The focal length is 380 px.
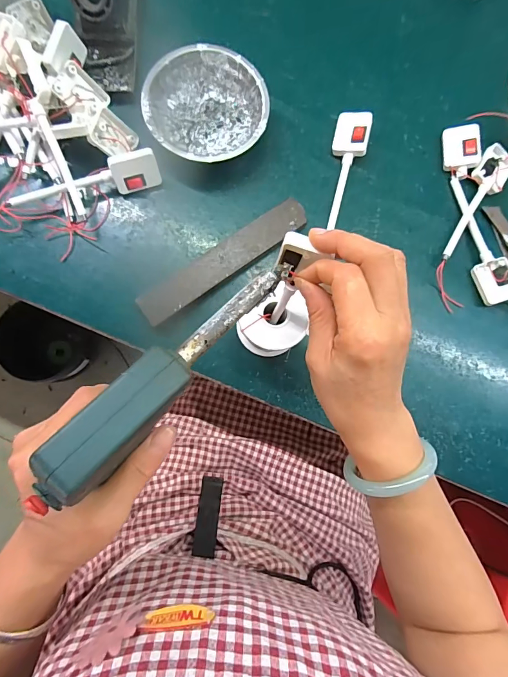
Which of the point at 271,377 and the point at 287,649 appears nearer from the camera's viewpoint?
the point at 287,649

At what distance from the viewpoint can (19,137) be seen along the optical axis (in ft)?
1.255

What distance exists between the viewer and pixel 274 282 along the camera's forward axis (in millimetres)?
238

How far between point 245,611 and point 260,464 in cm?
25.0

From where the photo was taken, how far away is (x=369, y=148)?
1.438ft

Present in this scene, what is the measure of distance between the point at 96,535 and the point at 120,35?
497 mm

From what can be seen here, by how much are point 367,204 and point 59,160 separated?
32.5 centimetres

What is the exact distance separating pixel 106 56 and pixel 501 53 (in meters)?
0.470

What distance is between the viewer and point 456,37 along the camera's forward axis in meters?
0.465

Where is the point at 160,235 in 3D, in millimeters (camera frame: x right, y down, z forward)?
(-101, -112, 408)

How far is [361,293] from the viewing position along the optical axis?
22.6 centimetres

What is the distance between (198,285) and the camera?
1.271ft

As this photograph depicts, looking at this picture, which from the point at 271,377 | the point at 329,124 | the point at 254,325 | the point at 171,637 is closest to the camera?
the point at 171,637

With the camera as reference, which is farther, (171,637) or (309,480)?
(309,480)

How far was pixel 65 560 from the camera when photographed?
0.221 m

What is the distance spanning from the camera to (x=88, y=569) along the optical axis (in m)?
0.412

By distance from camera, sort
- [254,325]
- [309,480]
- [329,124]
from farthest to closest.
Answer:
[309,480], [329,124], [254,325]

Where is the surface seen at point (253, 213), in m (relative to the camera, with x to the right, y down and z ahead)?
(-0.001, -0.138, 0.416)

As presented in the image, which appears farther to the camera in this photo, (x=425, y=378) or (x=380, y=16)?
(x=380, y=16)

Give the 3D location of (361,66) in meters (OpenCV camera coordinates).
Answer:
(0.129, -0.326, 0.452)

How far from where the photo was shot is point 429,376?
40.7cm

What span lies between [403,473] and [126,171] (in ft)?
1.241

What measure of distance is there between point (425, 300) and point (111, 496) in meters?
0.371
